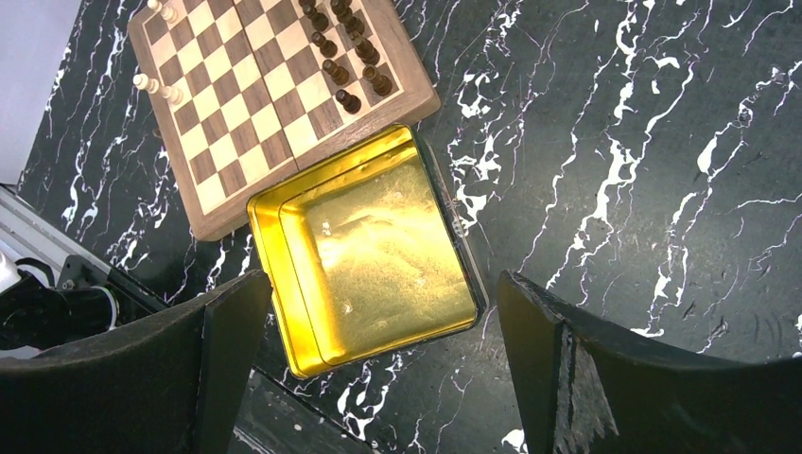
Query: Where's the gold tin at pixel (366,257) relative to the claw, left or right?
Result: left
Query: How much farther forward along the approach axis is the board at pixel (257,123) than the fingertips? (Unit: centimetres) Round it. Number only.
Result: 26
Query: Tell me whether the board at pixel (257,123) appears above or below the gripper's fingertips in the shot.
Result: Above.
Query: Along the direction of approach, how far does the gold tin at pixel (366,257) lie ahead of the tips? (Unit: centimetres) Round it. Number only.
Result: 15
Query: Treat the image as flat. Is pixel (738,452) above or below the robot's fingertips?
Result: Below.
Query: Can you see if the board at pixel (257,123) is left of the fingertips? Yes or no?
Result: Yes.
